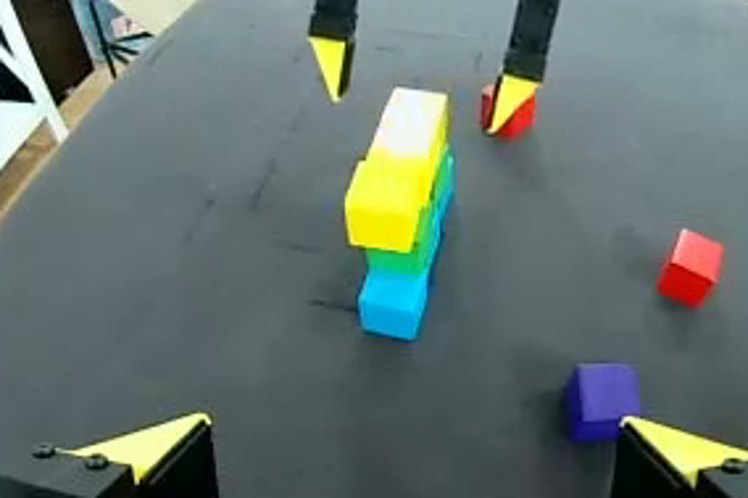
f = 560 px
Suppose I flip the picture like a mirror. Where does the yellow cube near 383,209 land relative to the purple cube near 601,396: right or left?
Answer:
Right
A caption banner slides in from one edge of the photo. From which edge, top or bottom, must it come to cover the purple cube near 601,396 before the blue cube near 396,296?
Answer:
Bottom
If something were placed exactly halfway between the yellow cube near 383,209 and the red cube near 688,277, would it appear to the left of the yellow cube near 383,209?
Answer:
No
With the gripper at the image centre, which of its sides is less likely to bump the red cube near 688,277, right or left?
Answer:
Left
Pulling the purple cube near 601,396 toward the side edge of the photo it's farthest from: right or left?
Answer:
Left
